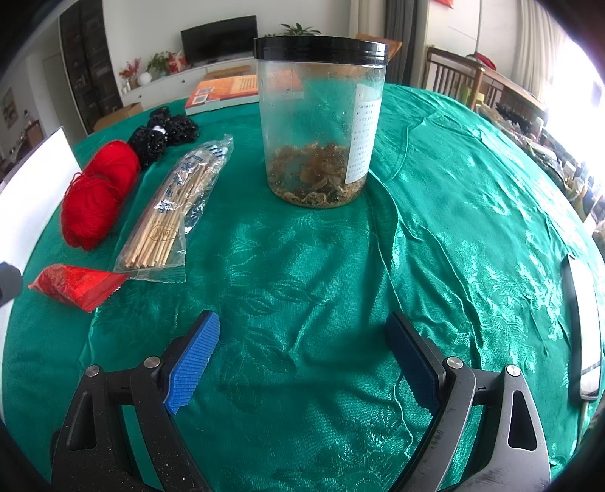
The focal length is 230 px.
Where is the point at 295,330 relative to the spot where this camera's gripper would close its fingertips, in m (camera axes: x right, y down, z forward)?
(-0.003, 0.004, -0.015)

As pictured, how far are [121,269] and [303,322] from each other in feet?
0.415

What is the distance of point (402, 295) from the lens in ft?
0.402

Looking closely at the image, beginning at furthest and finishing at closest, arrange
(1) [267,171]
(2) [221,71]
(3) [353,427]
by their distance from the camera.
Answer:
1. (2) [221,71]
2. (1) [267,171]
3. (3) [353,427]

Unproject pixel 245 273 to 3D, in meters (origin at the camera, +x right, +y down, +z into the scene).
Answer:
(-0.032, 0.013, 0.135)

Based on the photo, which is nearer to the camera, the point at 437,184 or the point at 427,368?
the point at 427,368

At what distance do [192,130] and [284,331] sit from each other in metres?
0.272

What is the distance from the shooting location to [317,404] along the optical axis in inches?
3.59

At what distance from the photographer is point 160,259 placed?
0.430 ft

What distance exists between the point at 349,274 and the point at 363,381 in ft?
0.200

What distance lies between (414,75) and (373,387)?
8.726 ft

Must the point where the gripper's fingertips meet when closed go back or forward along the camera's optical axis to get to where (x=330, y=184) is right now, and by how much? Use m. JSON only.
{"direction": "forward", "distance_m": 0.022}

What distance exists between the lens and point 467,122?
32.8cm

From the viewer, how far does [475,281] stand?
0.410 feet

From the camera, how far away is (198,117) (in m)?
0.307

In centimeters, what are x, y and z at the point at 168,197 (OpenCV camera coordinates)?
(-8.8, -3.6, 13.6)

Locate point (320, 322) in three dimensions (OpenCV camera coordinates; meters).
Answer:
(0.011, 0.037, 0.116)

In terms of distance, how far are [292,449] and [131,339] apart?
0.109 meters

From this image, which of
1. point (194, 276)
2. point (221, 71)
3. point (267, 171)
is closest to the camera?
point (194, 276)

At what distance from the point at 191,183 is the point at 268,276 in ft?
0.293

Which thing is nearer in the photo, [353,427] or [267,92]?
[353,427]

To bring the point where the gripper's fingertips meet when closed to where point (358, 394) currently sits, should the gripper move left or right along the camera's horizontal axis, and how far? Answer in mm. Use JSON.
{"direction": "right", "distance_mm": 27}

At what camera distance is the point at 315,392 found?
0.095m

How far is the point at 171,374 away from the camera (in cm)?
6.3

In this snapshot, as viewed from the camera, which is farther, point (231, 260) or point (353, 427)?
point (231, 260)

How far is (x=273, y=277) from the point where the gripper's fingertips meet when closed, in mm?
26

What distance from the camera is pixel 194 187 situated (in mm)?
153
